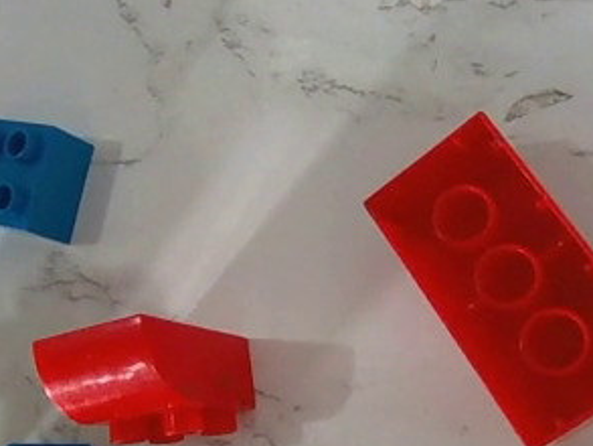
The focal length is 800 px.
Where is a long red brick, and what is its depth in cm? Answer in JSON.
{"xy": [519, 307], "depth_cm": 15.9}
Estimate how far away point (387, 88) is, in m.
0.201
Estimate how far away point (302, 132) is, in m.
0.211
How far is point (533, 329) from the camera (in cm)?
15.8
